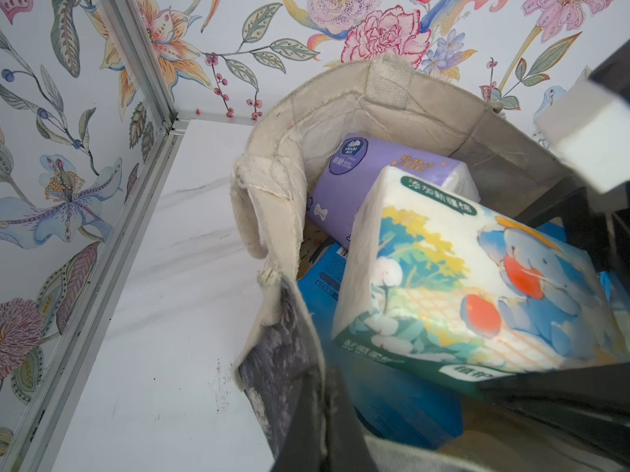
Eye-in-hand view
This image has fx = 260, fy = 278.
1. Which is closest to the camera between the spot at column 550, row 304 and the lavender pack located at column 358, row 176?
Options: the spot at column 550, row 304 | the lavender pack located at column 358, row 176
the spot at column 550, row 304
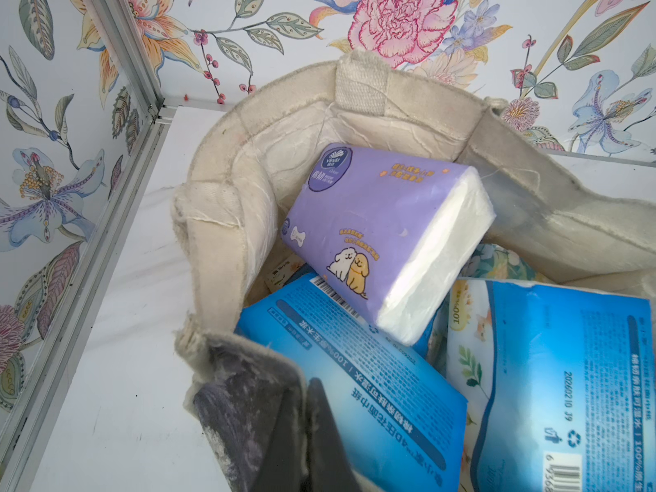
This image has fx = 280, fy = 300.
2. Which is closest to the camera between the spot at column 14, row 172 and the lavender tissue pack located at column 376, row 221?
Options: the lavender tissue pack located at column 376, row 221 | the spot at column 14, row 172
the lavender tissue pack located at column 376, row 221
